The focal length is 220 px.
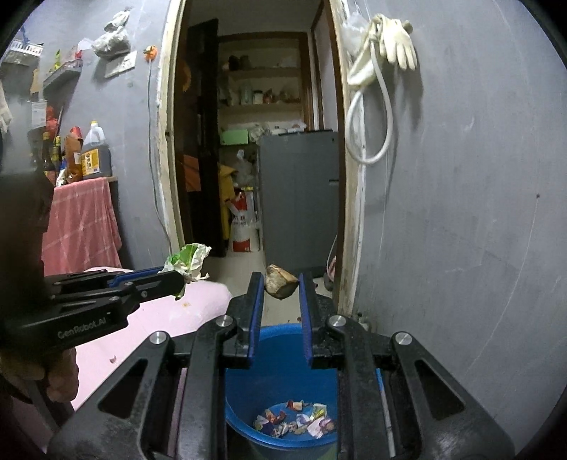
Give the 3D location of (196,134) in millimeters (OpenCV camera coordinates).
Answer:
(-620, -675, 1441)

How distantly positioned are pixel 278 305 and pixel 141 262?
0.711 metres

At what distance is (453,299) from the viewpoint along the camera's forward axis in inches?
15.36

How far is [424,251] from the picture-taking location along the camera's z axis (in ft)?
1.759

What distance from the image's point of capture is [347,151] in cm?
76.1

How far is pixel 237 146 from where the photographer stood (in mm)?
1732

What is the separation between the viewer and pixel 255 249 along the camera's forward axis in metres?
1.758

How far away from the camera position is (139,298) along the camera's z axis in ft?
0.385

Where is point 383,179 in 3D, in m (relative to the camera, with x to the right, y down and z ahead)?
(0.389, -0.172, 0.735)

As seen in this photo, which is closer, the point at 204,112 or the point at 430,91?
the point at 430,91

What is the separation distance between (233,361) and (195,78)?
70.00 inches

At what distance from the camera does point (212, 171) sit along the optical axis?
4.953 feet

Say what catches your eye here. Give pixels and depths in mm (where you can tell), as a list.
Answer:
- wrapper (189,260): 185 mm
- grey cabinet (298,199): 1133 mm
- open doorway (254,159)

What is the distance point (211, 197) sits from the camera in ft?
5.094

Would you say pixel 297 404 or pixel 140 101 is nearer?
pixel 297 404

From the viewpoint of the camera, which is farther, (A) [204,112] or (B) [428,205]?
(A) [204,112]

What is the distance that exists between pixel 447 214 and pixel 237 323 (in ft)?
1.859

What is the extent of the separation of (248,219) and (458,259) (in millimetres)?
1486
